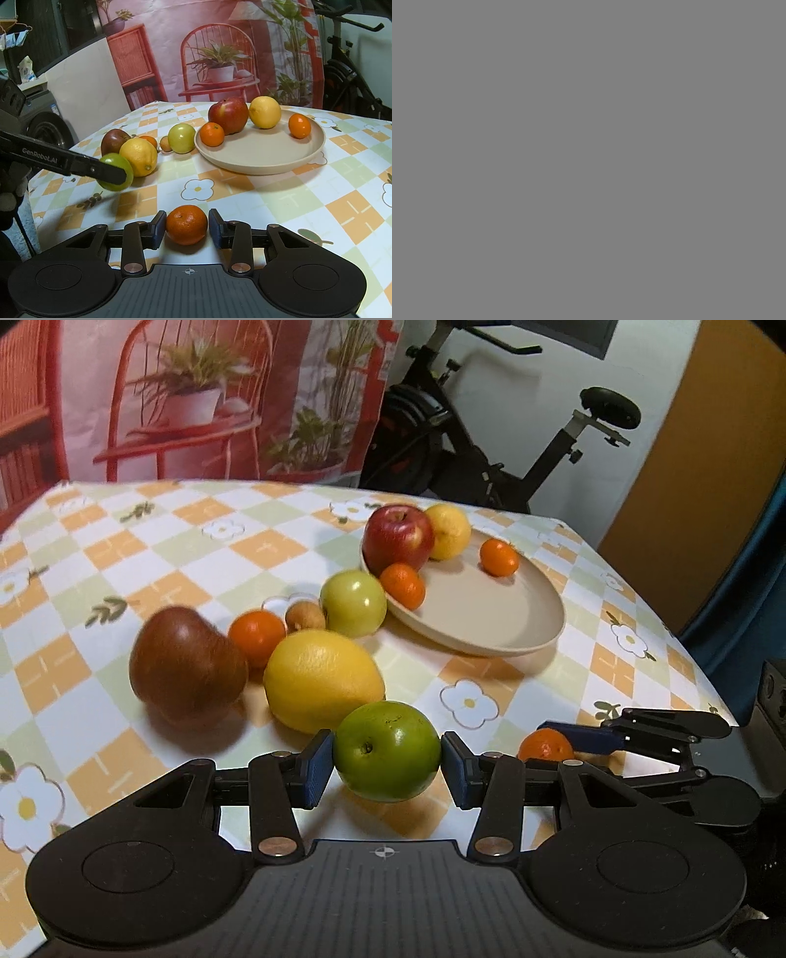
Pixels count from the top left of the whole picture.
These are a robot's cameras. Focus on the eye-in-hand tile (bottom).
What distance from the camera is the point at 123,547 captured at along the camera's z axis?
0.272 metres

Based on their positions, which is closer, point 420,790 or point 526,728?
point 420,790

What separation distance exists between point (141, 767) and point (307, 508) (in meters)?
0.323

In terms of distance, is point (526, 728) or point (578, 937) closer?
point (578, 937)

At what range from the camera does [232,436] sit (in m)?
0.749

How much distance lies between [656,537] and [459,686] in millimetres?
774

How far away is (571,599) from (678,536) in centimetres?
56.8

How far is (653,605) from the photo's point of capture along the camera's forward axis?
739mm

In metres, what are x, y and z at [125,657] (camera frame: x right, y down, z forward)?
(-0.173, 0.003, 0.199)

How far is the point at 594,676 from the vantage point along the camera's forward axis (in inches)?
11.66

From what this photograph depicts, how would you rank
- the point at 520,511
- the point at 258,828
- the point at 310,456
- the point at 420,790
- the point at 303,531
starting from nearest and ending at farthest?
the point at 258,828
the point at 420,790
the point at 303,531
the point at 310,456
the point at 520,511

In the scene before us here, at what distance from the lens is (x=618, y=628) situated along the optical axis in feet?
1.207

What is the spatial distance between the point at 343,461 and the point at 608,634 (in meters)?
1.101

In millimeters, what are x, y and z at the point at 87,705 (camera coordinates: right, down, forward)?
(-181, 33, 168)

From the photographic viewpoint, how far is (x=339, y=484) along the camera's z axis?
3.993 feet

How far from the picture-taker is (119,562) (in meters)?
0.257

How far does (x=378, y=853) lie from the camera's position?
0.195ft

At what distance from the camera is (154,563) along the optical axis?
26.6 centimetres

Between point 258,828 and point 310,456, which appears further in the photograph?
point 310,456

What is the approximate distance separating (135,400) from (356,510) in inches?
23.15

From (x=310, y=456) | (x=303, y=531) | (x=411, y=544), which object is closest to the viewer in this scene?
(x=411, y=544)

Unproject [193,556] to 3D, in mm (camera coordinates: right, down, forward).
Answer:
(-169, -85, 286)

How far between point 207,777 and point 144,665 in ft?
0.317
